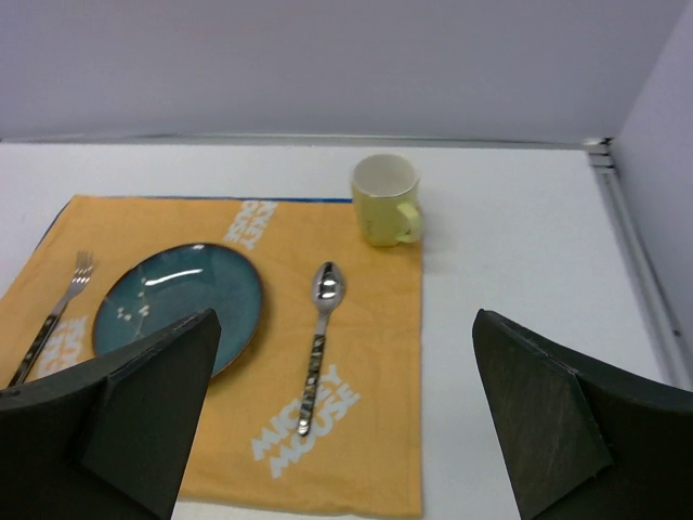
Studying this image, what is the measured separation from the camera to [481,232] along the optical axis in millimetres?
592

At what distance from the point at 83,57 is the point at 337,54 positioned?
1.392 ft

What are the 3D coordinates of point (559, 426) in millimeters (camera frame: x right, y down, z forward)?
(45, 35, 88)

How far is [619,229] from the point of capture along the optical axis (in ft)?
1.911

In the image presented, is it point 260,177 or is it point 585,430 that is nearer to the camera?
point 585,430

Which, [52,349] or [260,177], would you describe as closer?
[52,349]

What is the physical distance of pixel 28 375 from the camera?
20.08 inches

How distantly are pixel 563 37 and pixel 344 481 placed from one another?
62.9cm

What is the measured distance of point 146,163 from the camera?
0.746m

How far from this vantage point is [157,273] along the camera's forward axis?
0.572m

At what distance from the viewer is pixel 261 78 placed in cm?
69.4

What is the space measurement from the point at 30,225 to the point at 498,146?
2.543 ft

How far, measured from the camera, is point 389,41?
0.619 m

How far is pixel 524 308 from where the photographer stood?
0.515 metres

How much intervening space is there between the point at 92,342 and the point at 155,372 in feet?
1.580

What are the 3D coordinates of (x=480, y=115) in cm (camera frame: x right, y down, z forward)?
(22.6, -23.5, 69.9)

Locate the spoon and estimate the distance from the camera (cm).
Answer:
(319, 341), 50.1 cm

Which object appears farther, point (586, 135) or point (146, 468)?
point (586, 135)
